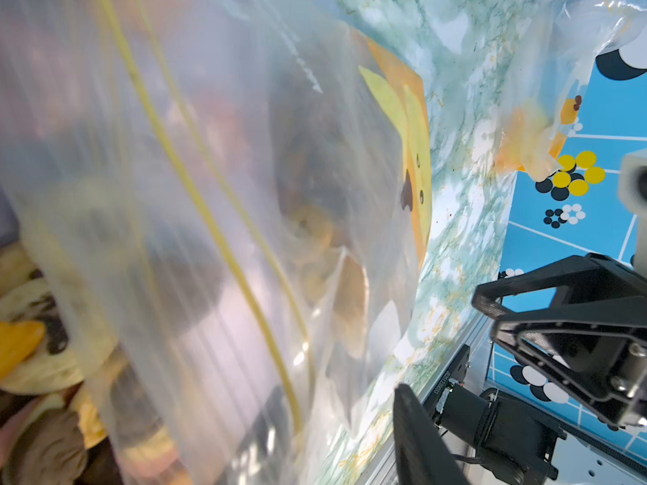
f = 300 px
> What is the projected distance from the fingertips to the ziploc bag at <592, 15> along the approach direction? (Unit: millimeters) Digits only.
313
> In end-effector terms, how much left/right and up/down until the tool tip points at the ziploc bag at <592, 15>? (Unit: millimeters)
right: 266, then up: 131
